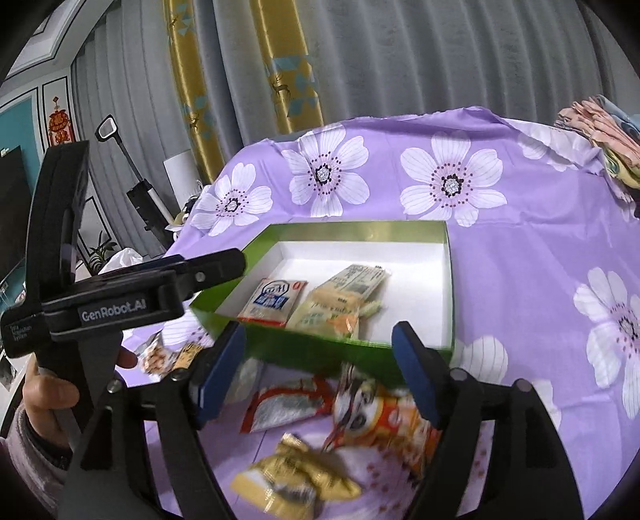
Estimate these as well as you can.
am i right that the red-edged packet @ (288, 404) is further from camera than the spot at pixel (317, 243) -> No.
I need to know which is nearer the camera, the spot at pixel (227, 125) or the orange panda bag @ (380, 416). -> orange panda bag @ (380, 416)
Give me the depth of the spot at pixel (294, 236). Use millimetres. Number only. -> 389
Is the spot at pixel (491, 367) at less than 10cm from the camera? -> No.
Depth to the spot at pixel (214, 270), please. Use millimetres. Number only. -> 120
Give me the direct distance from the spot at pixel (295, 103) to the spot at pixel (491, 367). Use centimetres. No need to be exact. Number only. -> 104
